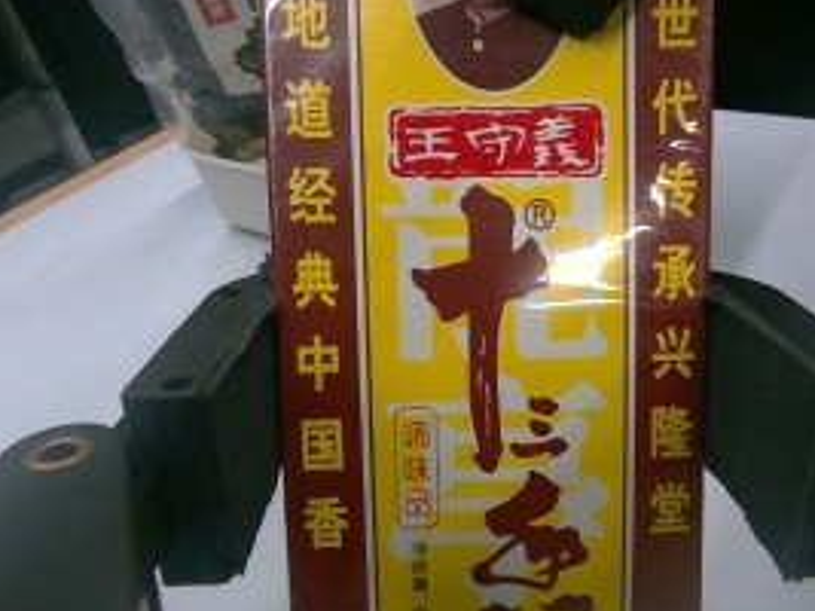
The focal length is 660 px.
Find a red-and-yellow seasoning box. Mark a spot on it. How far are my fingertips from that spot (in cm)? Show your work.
Where the fingertips would meet: at (509, 392), depth: about 11.2 cm
Red-and-yellow seasoning box: at (489, 145), depth: about 8.3 cm
Forward = object depth - fingertip depth = 8.3 - 11.2 = -2.9 cm
Right of the fingertips: about -0.5 cm
Down from the fingertips: about -3.3 cm
Distance = sqrt(forward^2 + right^2 + down^2) = sqrt((-2.9)^2 + (-0.5)^2 + (-3.3)^2) = 4.4 cm
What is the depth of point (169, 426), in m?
0.06
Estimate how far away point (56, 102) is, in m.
1.56
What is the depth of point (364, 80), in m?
0.08
